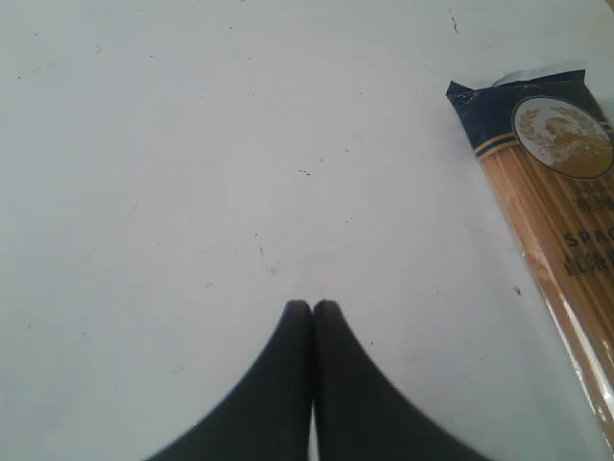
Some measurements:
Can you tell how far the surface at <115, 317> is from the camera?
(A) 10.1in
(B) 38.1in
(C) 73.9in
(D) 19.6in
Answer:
A
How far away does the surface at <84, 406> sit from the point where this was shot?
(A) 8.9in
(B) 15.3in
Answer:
A
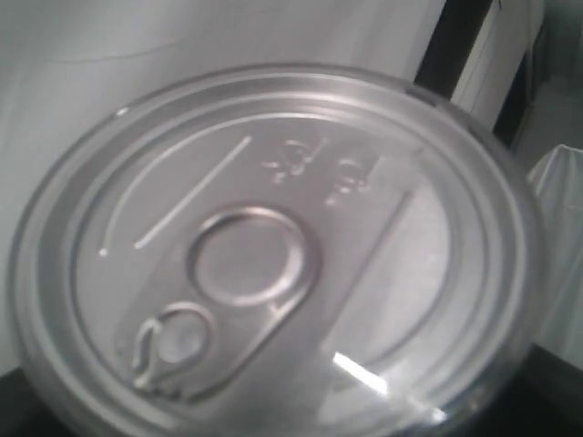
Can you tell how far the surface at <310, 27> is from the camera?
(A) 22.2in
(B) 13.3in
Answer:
A
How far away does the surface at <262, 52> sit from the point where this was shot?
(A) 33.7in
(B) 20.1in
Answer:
B
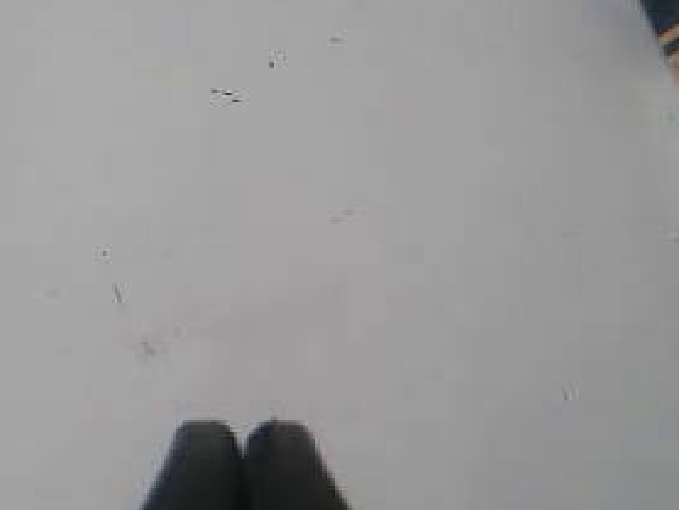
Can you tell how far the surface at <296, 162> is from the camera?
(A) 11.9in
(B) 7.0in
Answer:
A
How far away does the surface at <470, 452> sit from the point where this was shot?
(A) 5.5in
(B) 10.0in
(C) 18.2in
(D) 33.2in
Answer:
B
